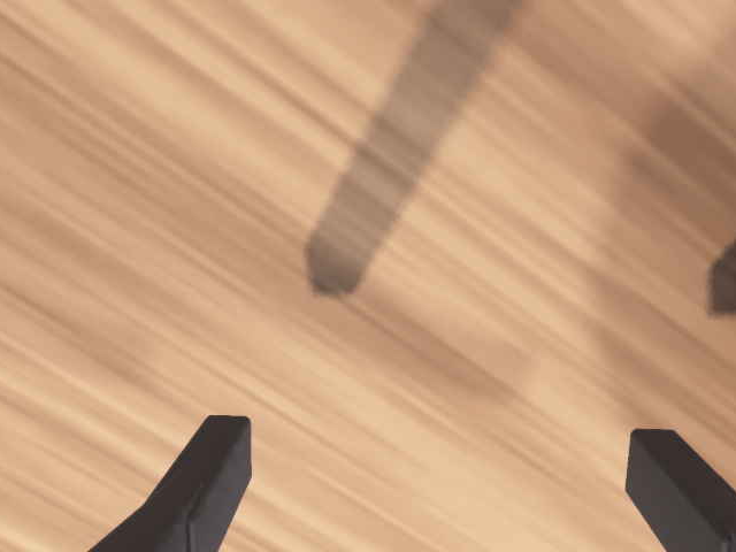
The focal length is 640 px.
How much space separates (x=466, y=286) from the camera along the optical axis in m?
0.140

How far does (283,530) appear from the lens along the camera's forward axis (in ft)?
0.551

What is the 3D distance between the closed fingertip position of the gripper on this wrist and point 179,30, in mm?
97

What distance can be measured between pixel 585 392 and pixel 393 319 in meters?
0.048

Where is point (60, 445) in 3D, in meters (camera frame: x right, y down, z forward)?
(-0.077, 0.042, 0.162)

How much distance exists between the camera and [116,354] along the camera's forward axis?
0.498 ft

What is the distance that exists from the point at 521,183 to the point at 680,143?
1.26 inches

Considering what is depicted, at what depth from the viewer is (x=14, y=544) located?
175 millimetres

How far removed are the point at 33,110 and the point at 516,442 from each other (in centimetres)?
12.9

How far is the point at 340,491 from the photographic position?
0.162 m

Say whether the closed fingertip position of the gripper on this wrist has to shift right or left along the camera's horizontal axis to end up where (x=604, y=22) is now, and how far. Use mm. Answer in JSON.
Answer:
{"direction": "right", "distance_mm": 30}

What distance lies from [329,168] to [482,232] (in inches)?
1.38

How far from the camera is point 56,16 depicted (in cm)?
12.6

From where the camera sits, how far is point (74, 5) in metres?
0.125

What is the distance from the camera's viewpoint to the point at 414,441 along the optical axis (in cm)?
15.5

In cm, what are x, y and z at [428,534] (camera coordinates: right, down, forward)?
(1.6, 6.7, 16.5)

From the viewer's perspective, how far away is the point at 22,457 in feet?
0.539

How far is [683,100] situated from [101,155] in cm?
11.8

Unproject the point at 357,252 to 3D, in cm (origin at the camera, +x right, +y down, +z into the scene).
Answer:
(-0.2, -0.5, 13.9)

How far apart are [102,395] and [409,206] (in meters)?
0.087
